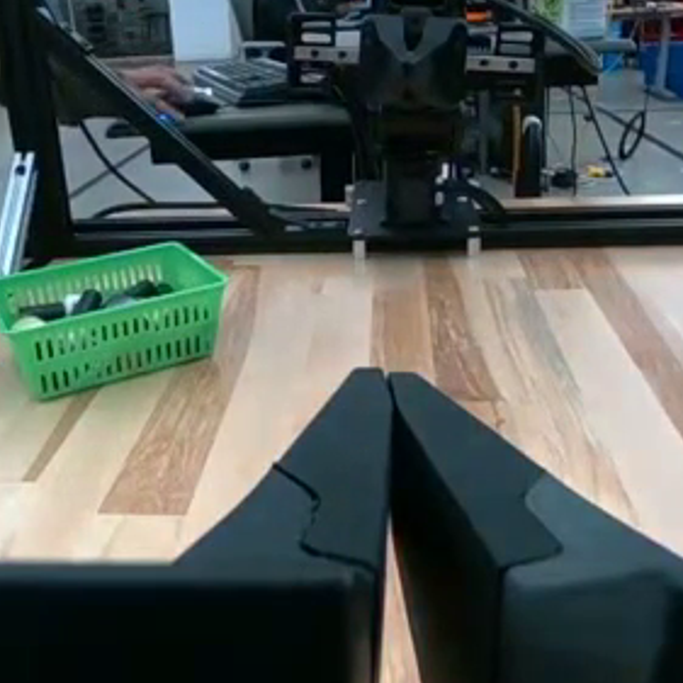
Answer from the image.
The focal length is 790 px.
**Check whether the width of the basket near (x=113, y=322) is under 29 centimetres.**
Yes

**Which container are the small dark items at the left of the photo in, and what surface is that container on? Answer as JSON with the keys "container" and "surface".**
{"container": "green basket", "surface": "wooden table"}

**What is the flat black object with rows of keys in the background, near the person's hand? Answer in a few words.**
A computer keyboard

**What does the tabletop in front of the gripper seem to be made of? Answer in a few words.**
Wood planks

